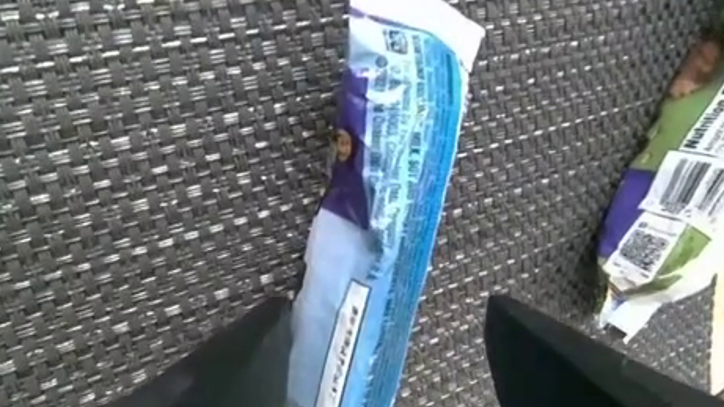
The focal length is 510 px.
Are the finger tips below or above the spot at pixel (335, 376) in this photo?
above
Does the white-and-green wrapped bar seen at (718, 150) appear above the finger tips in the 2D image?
yes
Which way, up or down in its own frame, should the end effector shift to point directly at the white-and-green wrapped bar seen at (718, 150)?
up
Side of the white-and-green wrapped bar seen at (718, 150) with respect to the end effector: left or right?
right
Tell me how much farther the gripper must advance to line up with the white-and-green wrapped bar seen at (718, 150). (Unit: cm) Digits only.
4.9
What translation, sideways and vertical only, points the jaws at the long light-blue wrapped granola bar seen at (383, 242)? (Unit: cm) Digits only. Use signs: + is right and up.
[-0.2, +1.9]
